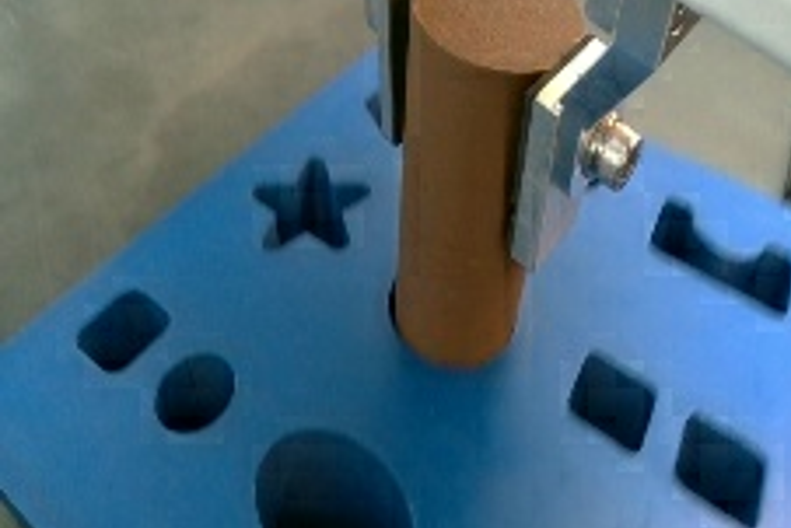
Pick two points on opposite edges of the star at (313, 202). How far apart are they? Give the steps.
Real size ≈ 3.9 cm
Edges: (260, 202), (358, 202)
Size in the image = 358 - 260 = 98 px
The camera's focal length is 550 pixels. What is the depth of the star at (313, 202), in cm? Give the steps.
Depth = focal length · real size / size in the image = 550 · 3.9 / 98 = 21.9 cm
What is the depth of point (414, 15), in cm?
11.9
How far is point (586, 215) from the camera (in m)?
0.22
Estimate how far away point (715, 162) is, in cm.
33.6
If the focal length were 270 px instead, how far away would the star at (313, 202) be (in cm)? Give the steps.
Depth = focal length · real size / size in the image = 270 · 3.9 / 98 = 10.7 cm
